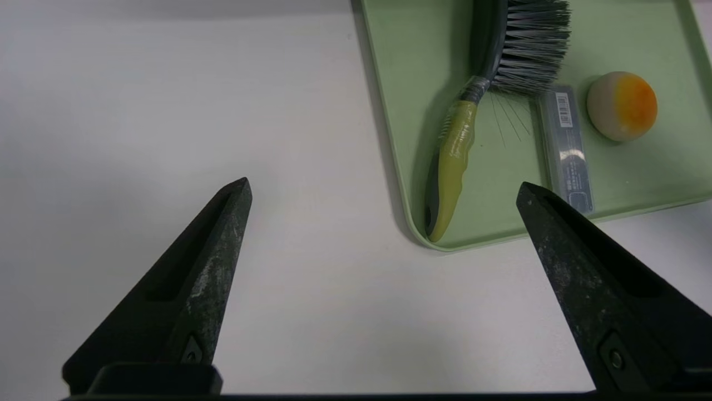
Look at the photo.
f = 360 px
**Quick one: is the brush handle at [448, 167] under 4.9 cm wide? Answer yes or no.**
Yes.

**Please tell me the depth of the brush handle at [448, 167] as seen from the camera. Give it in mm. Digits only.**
284

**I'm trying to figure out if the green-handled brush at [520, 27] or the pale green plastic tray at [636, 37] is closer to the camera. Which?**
green-handled brush

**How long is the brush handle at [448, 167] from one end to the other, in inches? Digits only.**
4.6

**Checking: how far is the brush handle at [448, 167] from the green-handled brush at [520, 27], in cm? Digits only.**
14.0

